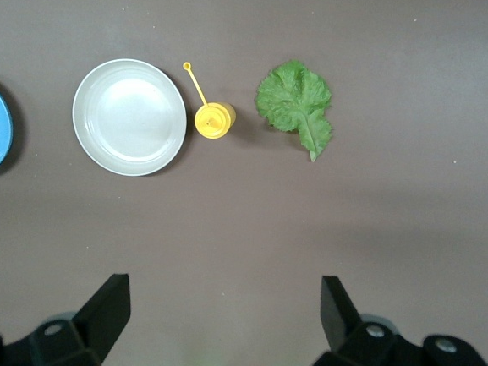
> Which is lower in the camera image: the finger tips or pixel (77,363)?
pixel (77,363)
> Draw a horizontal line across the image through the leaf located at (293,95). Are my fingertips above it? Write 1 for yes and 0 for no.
0
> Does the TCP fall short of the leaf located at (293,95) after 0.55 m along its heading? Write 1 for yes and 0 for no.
0
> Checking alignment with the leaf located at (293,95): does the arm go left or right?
right
